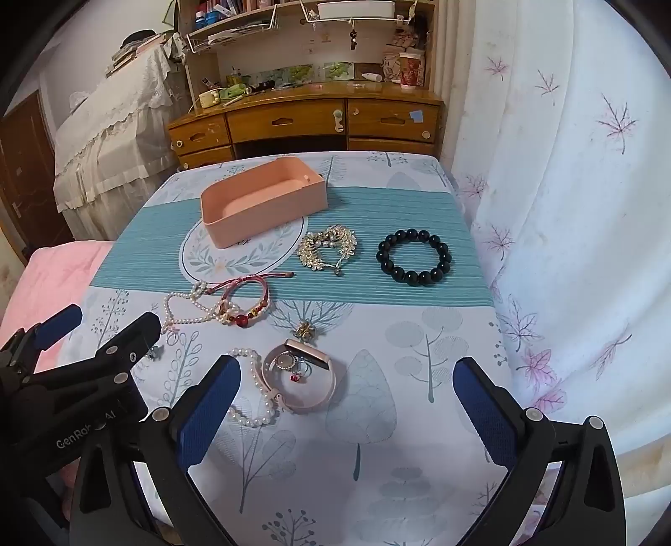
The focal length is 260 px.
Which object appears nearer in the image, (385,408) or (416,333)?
(385,408)

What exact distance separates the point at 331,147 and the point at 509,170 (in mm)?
719

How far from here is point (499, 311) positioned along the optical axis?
1.384 ft

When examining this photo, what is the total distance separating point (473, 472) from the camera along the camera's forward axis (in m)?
0.158

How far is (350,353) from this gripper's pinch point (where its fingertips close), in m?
0.108

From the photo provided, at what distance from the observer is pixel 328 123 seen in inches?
32.12

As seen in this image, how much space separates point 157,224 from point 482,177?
0.767m

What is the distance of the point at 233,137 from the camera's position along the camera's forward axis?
2.859 feet

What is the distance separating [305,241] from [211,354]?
0.578ft

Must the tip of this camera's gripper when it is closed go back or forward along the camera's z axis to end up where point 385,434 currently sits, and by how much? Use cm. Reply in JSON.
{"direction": "forward", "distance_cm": 5.8}

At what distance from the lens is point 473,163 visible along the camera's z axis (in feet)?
1.815

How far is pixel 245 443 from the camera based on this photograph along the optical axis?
18.2 cm

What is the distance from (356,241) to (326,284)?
0.066 meters

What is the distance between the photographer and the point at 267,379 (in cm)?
22.0

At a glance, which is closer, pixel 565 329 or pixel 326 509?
pixel 326 509

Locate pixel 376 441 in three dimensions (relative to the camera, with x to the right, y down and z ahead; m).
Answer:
(0.025, 0.125, 0.185)

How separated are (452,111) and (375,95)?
0.902ft

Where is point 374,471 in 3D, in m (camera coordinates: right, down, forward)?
(0.022, 0.146, 0.169)

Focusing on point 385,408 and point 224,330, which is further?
point 224,330

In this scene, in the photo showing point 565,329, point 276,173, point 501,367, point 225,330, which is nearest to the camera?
point 501,367

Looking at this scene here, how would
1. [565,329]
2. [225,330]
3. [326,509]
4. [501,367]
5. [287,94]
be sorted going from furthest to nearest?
1. [287,94]
2. [565,329]
3. [225,330]
4. [501,367]
5. [326,509]

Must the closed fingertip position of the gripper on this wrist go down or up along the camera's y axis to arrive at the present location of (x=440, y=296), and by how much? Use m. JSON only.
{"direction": "up", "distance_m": 0.029}

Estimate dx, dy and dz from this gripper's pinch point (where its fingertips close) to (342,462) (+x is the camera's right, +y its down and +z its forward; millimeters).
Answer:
(-4, 104, 45)

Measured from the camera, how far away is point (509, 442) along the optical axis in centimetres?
5.8

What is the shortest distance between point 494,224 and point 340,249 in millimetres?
384

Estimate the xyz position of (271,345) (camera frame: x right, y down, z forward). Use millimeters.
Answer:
(-74, 55, 242)

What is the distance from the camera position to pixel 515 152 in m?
0.347
